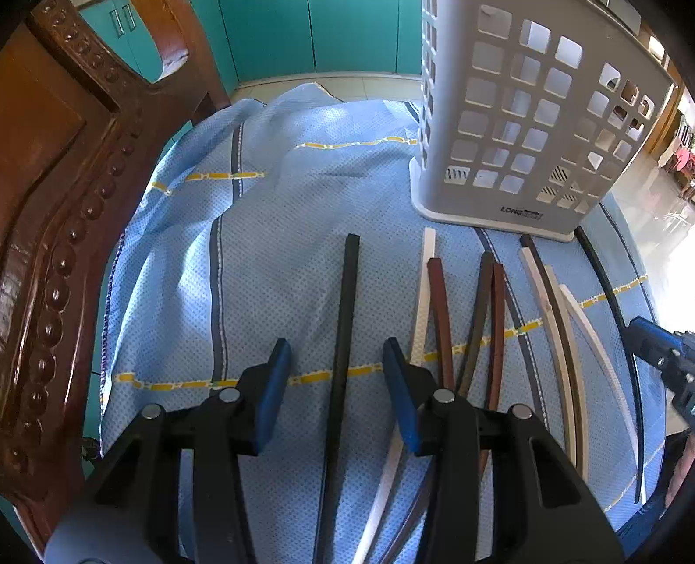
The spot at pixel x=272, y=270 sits fourteen centimetres from the camera.
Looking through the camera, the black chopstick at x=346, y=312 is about thirteen centimetres away.
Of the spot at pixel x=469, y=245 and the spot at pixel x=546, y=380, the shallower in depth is the spot at pixel x=546, y=380.
